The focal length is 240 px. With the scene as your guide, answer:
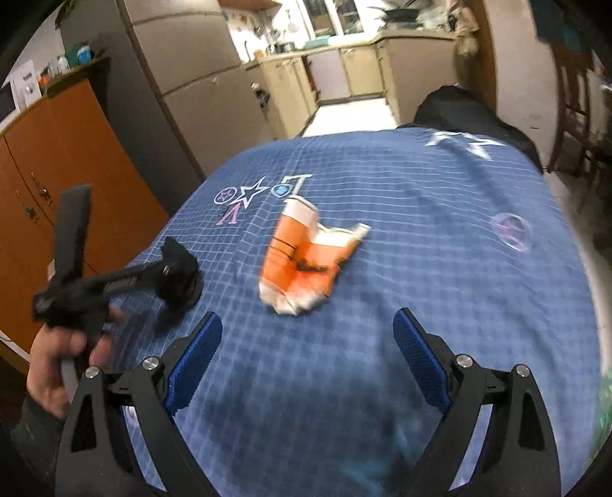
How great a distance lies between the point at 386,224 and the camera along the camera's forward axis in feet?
0.688

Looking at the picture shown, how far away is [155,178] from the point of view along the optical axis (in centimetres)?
80.6

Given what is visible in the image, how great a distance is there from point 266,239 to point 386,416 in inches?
7.70

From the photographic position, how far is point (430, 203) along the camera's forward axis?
208mm

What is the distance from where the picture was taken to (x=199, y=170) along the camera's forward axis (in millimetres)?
773

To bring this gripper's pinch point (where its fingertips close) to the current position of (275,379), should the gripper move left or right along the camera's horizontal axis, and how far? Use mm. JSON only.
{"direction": "left", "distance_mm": 24}

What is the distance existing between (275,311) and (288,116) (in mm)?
1802

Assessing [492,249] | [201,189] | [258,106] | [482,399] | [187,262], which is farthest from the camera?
[258,106]

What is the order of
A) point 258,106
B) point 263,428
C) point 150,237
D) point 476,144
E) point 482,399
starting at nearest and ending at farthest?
point 482,399 < point 263,428 < point 476,144 < point 150,237 < point 258,106

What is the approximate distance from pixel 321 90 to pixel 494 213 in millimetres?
2961

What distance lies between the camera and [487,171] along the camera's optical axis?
0.684 ft

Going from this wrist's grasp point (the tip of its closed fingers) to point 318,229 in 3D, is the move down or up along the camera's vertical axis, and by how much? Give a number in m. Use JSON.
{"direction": "up", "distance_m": 0.057}

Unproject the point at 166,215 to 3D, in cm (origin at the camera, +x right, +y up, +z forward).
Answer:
(-62.1, 16.7, 88.5)

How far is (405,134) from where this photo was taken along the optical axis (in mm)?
318

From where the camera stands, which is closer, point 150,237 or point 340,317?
point 340,317

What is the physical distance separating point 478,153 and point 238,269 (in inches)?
13.40

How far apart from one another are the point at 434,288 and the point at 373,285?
48 mm

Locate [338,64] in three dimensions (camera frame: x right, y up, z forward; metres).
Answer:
(0.346, 2.205, 2.069)

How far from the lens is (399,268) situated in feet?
0.574

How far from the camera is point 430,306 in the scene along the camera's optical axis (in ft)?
0.484

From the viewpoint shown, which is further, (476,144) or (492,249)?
(476,144)

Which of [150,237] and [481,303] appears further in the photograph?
[150,237]

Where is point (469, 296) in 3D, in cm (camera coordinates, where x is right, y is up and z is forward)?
(11.8, -3.2, 14.1)

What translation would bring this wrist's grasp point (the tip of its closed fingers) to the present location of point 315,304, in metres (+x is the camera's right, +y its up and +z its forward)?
(0.004, -0.002, 0.047)

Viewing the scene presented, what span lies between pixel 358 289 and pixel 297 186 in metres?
0.174

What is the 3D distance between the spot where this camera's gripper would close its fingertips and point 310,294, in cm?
3.9

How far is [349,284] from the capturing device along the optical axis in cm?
18.0
